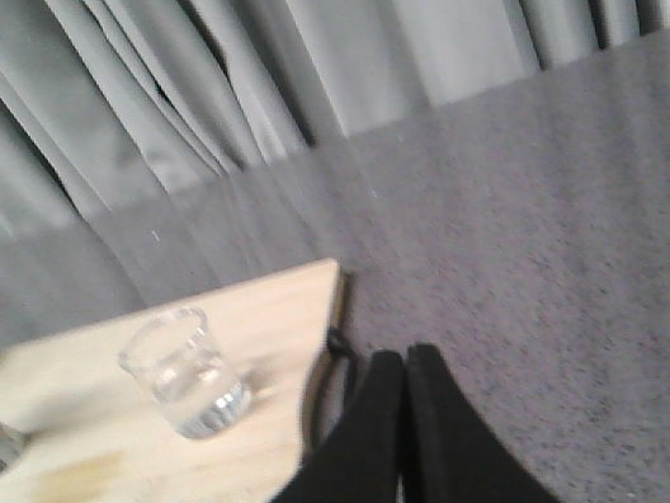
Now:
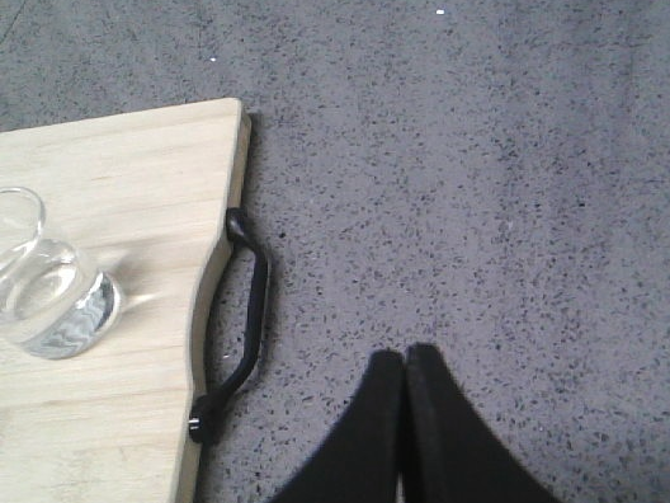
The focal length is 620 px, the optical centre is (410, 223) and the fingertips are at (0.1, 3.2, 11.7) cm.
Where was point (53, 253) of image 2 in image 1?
[206, 359]
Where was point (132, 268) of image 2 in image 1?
[259, 373]
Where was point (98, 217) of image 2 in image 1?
[236, 344]
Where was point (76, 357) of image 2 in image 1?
[217, 436]
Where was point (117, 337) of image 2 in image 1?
[247, 419]
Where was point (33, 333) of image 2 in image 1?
[187, 417]
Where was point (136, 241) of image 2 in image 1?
[262, 356]
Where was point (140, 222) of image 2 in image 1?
[265, 344]
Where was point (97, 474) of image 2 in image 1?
out of view
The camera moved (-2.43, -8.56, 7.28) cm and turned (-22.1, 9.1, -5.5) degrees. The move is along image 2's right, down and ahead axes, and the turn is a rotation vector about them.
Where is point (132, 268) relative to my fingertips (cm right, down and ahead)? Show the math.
In image 1: (259, 373)
Lens distortion: small
With the camera's turn undone = (259, 373) rotated by (22.1, -9.1, 5.5) degrees = (149, 111)
Parallax in y = 111 - 268 = -157 px
Pixels from centre = 111 - 223 = -112 px
Depth = (focal length * move down - pixels from centre * move ahead) / parallax = (620 * (-8.56) - (-112) * 7.28) / (-157) = (-5307.2 - (-815.36)) / (-157) = -4491.84 / (-157) = 28.6 cm
Right of the camera = (x - centre x) * depth / focal length = (132 - 410) * 28.6 / 620 = -12.8 cm
Down from the camera = (y - centre y) * depth / focal length = (268 - 223) * 28.6 / 620 = 2.1 cm
From the fingertips = (right, down, depth) - fingertips = (-12.8, 2.1, 28.6) - (0.1, 3.2, 11.7) = (-12.9, -1.1, 16.9) cm
Would the fingertips close on that exact spot? no
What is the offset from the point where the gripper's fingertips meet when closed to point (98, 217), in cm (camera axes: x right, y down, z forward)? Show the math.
In image 1: (236, 344)
Lens distortion: small
With the camera's turn undone = (236, 344) rotated by (22.1, -9.1, 5.5) degrees = (122, 78)
Parallax in y = 78 - 217 = -139 px
Pixels from centre = 78 - 223 = -145 px
Depth = (focal length * move down - pixels from centre * move ahead) / parallax = (620 * (-8.56) - (-145) * 7.28) / (-139) = (-5307.2 - (-1055.6)) / (-139) = -4251.6 / (-139) = 30.6 cm
Right of the camera = (x - centre x) * depth / focal length = (98 - 410) * 30.6 / 620 = -15.4 cm
Down from the camera = (y - centre y) * depth / focal length = (217 - 223) * 30.6 / 620 = -0.3 cm
From the fingertips = (right, down, depth) - fingertips = (-15.4, -0.3, 30.6) - (0.1, 3.2, 11.7) = (-15.5, -3.5, 18.9) cm
Would the fingertips close on that exact spot? no
